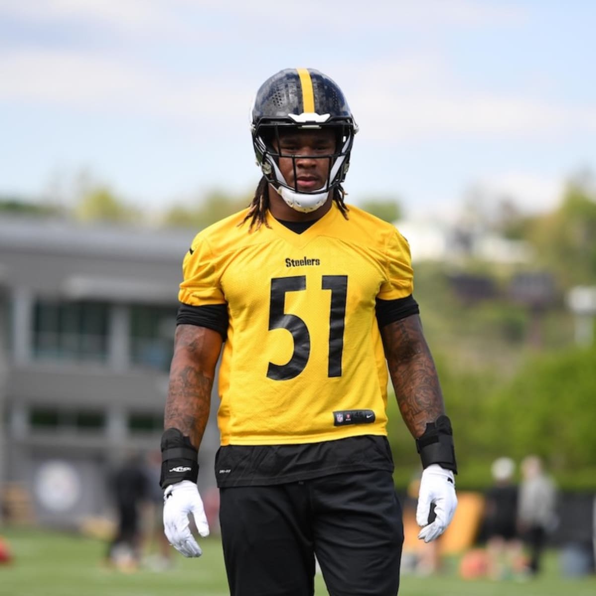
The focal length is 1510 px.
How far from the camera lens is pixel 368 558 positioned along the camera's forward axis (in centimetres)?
512

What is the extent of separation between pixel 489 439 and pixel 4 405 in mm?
21965

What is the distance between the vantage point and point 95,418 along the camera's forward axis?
5544 centimetres

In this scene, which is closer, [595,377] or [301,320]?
[301,320]

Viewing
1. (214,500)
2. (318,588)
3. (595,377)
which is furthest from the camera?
(595,377)

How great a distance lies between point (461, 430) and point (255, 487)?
208 feet

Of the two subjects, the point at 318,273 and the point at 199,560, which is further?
the point at 199,560

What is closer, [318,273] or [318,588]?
[318,273]

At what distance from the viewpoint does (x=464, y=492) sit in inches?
1490

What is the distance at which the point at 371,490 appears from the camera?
17.0 ft

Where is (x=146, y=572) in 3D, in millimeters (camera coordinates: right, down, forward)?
(-2099, 3802, 20859)

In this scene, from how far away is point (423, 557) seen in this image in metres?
21.6

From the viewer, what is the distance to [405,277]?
5.49 m

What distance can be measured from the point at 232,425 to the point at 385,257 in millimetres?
817

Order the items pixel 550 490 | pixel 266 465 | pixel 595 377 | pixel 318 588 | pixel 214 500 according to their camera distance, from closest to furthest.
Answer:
pixel 266 465 → pixel 318 588 → pixel 550 490 → pixel 214 500 → pixel 595 377

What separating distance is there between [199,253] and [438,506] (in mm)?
1229

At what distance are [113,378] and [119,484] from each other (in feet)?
109

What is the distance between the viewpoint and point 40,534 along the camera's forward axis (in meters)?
38.1

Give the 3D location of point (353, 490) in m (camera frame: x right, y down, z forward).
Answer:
(0.19, 0.66, 5.18)

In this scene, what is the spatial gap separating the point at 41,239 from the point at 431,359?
171 feet

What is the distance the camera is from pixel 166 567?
71.7ft

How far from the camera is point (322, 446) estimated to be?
5.20 metres

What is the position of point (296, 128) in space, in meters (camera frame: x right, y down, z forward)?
(0.00, -0.60, 5.32)
